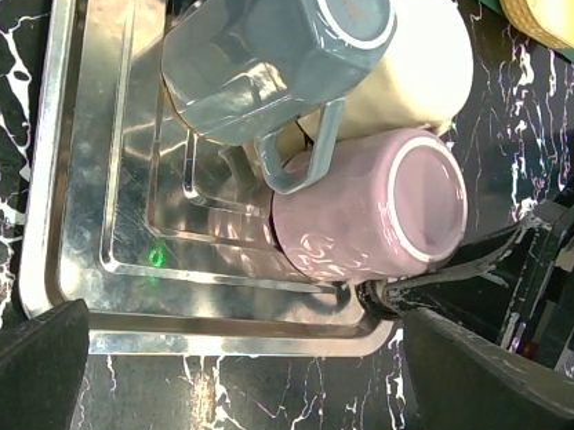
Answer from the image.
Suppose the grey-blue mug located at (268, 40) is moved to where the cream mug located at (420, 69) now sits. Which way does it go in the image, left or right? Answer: right
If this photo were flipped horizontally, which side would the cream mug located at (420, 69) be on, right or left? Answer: left
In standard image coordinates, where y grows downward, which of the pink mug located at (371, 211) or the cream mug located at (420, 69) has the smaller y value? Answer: the cream mug
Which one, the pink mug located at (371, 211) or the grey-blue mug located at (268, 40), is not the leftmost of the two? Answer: the pink mug
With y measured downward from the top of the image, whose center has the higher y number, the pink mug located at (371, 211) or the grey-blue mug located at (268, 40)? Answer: the pink mug
